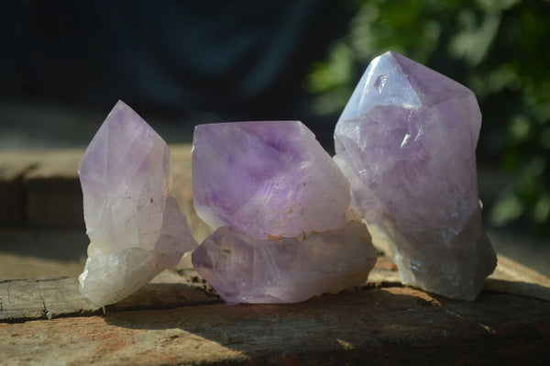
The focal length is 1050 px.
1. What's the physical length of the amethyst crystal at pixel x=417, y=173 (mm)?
82
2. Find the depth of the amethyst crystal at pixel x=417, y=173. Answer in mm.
340
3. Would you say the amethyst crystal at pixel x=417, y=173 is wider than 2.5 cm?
Yes.
